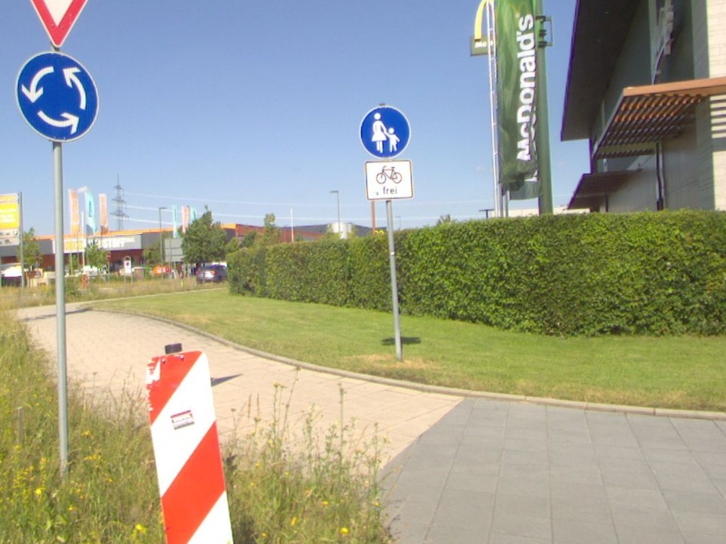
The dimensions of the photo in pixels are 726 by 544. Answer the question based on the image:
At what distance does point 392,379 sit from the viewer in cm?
769

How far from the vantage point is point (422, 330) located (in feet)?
39.1

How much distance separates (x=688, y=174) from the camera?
17.9 m

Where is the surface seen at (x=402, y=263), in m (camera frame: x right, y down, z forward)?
(0.72, -0.17, 14.28)

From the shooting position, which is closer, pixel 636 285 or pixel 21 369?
pixel 21 369

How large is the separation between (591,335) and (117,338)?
750 cm

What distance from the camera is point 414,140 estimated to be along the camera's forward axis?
28.1ft

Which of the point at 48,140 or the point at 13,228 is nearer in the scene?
the point at 48,140

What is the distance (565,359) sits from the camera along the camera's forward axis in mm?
8894

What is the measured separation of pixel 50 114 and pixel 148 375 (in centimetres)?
438

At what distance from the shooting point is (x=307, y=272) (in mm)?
18724

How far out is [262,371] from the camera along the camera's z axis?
8.34 m

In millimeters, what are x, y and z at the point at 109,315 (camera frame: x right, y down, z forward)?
(-6140, 1033, 16464)

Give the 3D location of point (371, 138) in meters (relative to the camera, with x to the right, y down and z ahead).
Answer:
(0.08, -1.48, 8.30)

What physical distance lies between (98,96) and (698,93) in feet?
43.4

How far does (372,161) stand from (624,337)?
4532 millimetres

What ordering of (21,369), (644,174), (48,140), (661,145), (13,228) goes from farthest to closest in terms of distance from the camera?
(13,228) > (644,174) > (661,145) > (21,369) > (48,140)

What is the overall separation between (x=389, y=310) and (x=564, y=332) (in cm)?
495

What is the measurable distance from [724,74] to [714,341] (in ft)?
24.7

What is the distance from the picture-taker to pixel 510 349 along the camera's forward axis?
983 centimetres

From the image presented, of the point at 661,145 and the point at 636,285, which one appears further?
the point at 661,145

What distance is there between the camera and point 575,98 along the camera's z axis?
38.8 meters

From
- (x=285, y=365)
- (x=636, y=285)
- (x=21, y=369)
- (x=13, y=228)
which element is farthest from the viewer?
(x=13, y=228)
